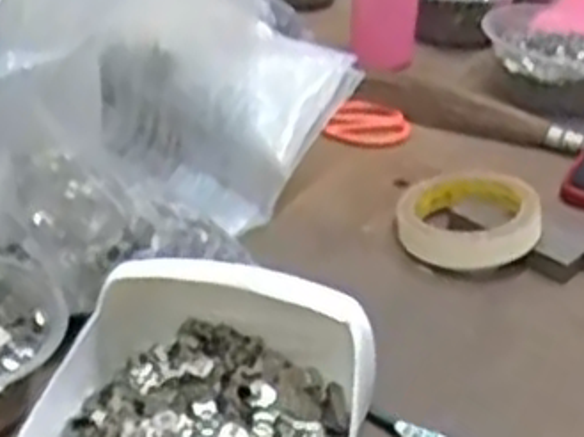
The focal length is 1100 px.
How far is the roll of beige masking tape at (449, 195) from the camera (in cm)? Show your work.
Opposite edges: (395, 220), (541, 220)
Actual size ≈ 10.2 cm
Apparent size = 541 − 395 = 146 px
Distance from the camera = focal length × actual size ÷ apparent size = 1100 × 10.2 ÷ 146 = 76.8 cm
